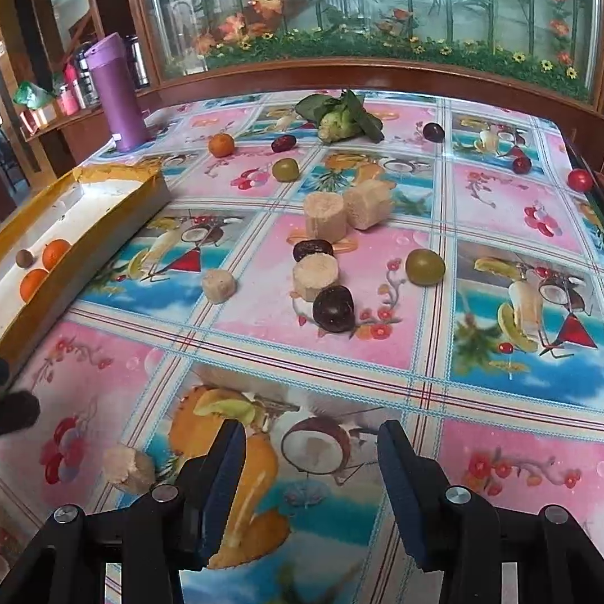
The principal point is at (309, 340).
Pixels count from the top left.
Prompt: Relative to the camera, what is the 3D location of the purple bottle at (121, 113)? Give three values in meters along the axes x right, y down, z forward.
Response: -0.310, -0.374, 0.424

